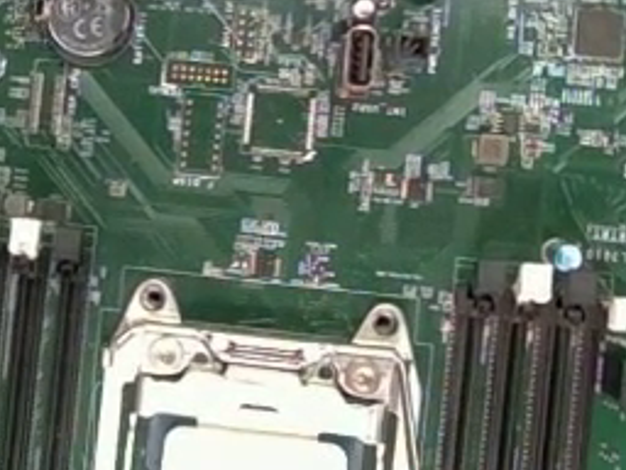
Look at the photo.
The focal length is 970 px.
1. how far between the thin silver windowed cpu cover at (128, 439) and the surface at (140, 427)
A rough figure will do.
~4 mm.
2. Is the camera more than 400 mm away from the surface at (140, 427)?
No.
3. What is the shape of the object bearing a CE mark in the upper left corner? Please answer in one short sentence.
It is round, like a disc.
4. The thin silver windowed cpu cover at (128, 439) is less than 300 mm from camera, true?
Yes.
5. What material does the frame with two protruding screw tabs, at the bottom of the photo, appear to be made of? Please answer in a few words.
Silver-coloured metal.
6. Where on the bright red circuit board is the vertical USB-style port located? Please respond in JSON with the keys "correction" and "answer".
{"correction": "The circuit board is green, not bright red.", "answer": "The port is near the top of the photo, slightly right of the centre."}
